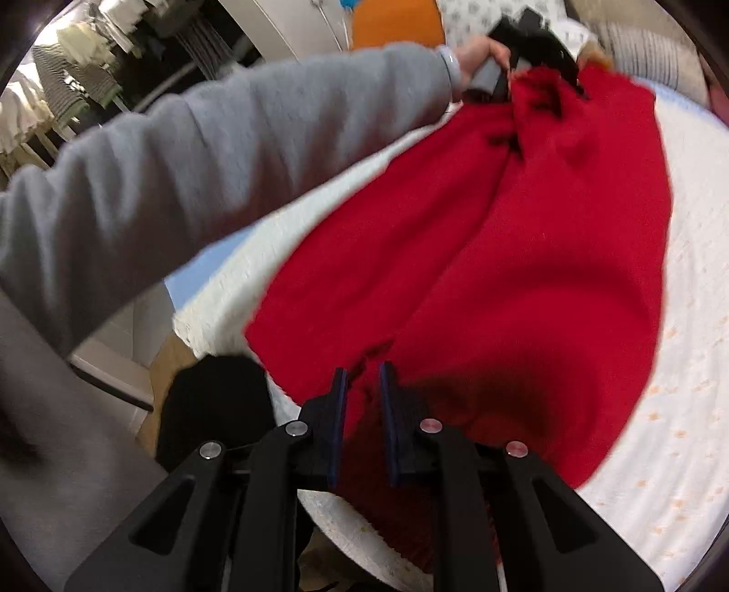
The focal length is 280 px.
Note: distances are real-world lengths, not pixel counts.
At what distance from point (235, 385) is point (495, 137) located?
0.329 metres

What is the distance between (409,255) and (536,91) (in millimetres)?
234

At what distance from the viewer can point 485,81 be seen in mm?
196

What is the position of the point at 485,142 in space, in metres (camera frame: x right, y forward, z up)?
(0.112, 0.214, 0.151)

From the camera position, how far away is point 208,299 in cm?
35.9

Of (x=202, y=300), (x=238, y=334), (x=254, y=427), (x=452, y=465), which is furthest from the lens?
(x=202, y=300)

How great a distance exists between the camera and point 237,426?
18.6cm

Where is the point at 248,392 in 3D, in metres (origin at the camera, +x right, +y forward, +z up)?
(-0.098, 0.210, -0.074)

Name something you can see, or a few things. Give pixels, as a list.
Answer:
- daisy-print bedspread (675, 409)

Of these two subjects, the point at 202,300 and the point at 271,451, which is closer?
the point at 271,451

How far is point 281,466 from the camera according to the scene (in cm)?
6.2

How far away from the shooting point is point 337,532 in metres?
0.133

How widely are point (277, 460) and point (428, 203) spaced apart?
0.202 m

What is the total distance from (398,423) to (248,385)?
0.576ft

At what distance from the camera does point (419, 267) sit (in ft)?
0.625

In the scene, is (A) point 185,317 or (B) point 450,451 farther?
(A) point 185,317

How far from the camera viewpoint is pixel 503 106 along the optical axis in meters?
0.213

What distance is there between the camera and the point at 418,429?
7.7cm
